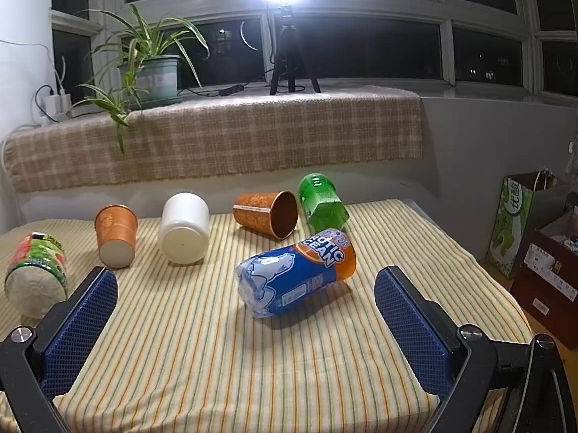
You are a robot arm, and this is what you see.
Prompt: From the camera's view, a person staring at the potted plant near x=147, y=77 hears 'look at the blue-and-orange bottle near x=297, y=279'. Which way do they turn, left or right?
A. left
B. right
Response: B.

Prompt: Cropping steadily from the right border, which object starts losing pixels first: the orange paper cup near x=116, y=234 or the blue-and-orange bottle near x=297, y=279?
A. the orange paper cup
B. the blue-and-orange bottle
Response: B.

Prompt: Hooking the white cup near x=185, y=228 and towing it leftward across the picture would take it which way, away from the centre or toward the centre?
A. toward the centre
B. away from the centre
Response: B.

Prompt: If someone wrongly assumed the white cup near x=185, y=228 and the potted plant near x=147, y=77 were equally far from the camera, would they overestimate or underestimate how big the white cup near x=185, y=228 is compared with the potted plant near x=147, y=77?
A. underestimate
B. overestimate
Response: B.

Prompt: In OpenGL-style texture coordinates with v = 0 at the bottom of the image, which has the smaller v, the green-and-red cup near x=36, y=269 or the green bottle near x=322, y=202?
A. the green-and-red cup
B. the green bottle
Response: A.

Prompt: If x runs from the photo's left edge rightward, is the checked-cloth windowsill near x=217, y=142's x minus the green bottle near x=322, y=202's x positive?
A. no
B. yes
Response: A.

